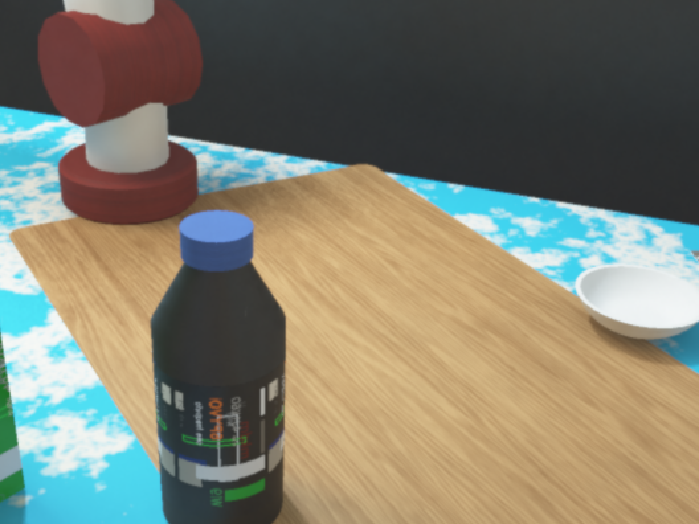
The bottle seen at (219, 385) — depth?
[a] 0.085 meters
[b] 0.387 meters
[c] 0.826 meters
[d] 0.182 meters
b
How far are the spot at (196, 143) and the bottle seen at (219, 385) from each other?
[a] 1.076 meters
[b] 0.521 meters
b
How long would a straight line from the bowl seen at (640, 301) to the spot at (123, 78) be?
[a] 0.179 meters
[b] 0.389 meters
b
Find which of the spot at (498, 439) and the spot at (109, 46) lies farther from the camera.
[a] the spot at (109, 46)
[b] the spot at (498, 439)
a
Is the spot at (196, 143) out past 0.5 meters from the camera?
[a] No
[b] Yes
b
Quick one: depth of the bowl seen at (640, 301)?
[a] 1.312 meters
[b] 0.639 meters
b
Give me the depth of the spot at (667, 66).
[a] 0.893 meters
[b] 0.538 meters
a
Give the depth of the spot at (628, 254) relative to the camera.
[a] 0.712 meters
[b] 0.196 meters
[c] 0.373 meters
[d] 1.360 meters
a
